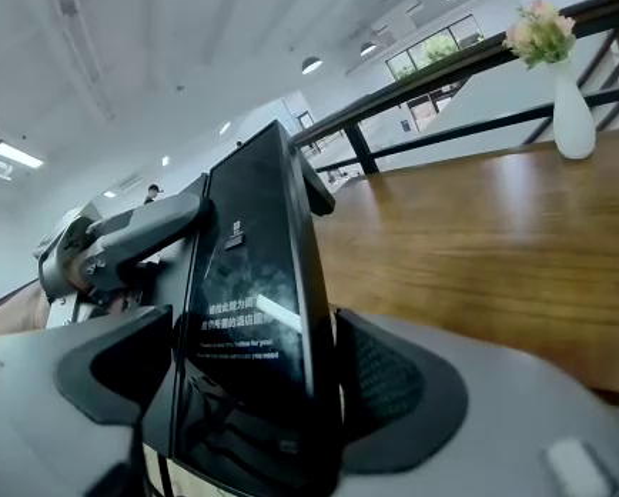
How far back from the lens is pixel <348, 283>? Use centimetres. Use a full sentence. Pixel <348, 283> is at a depth of 57.1 centimetres.
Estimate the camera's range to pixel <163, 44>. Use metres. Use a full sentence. From the viewpoint of this photo, pixel <163, 44> is 2.364 metres away.
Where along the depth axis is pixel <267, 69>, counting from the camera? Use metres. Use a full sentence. In this image, the depth of pixel <267, 69> is roughly 4.399 metres.
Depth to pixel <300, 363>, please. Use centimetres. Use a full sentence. From where the picture was taken, pixel <300, 363> is about 9.0 centimetres away.
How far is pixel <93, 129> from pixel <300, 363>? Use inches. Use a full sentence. A straight line from pixel <93, 129> to pixel <300, 363> would be 234.1 inches long.
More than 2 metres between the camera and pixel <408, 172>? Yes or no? No.
